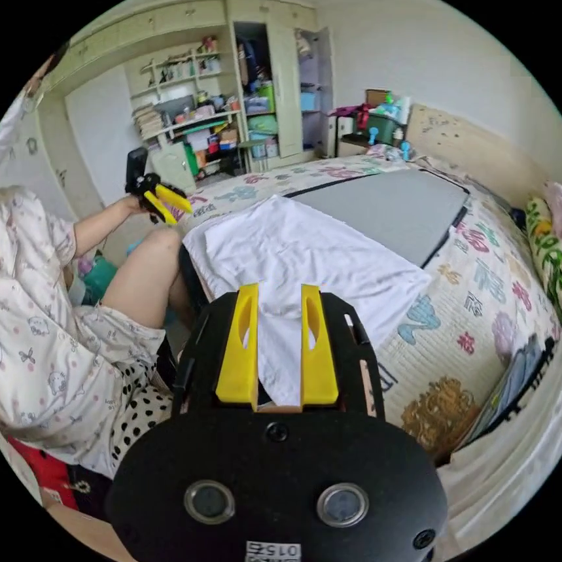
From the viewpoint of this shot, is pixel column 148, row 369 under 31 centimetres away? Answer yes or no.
no
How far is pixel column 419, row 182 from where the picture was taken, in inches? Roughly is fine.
42 inches
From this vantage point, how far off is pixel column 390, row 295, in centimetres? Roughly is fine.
45 centimetres
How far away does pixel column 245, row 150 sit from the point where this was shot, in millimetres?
2810 millimetres
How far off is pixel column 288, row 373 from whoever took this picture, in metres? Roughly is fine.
0.36 metres
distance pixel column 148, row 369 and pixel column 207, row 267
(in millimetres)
437 millimetres
